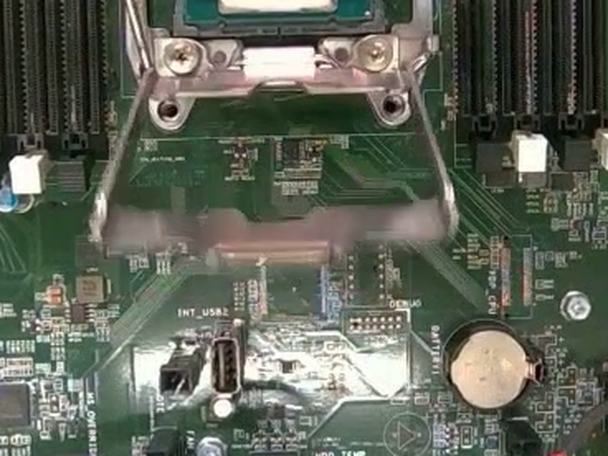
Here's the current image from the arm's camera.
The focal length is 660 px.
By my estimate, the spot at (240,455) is 17 cm from the camera.
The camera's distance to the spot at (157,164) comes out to 16 cm.
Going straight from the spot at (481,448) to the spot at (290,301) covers 6 cm.
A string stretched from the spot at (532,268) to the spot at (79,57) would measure 13 cm.
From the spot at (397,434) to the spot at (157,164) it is 9 cm.
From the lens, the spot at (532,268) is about 17 cm away.
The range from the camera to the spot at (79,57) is 16 cm.
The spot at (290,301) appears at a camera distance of 17 cm.
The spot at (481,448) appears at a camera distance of 17 cm.
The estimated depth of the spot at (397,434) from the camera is 17 cm.
